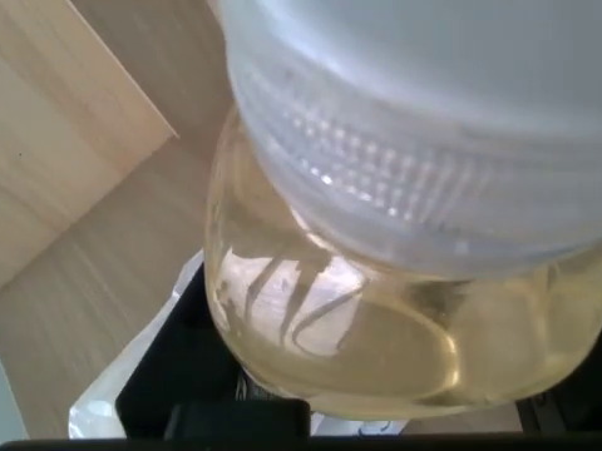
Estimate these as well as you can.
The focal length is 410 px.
How far from the camera would you say the spot at column 73, row 23 is?
Answer: 0.48m
what is distance of the spot at column 119, row 283 to the camera
Answer: 0.47m
Could you check which is nearer to the camera, the spot at column 193, row 82 or the spot at column 186, row 241?
Answer: The spot at column 186, row 241
distance from camera to the spot at column 47, row 338?
Answer: 0.46m
Checking: how far is the spot at column 108, row 381 from my camera right now?
Answer: 0.30m
What's the camera's distance to the spot at column 54, row 237?
Answer: 0.57m
distance the spot at column 54, row 237 and the spot at column 73, row 23
Answer: 0.27m
how far is it the spot at column 47, row 338 to the spot at column 186, row 241
Answer: 0.18m
